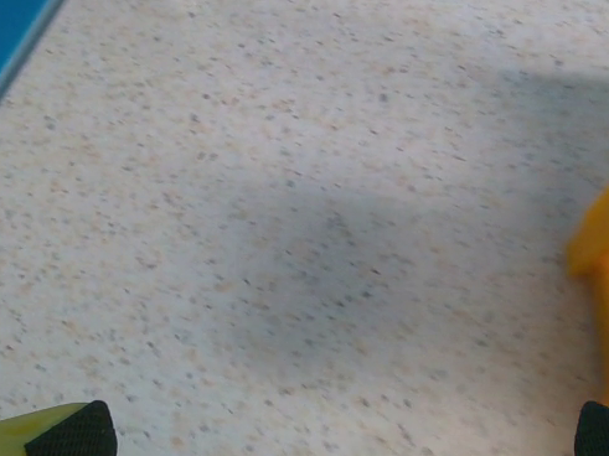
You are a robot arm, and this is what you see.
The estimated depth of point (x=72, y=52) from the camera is 0.312 m.
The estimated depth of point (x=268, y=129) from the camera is 0.263 m.
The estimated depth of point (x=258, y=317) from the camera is 0.217 m.
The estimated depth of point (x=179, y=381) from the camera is 0.210 m.
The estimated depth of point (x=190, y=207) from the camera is 0.249 m.
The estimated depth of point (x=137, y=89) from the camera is 0.290 m.
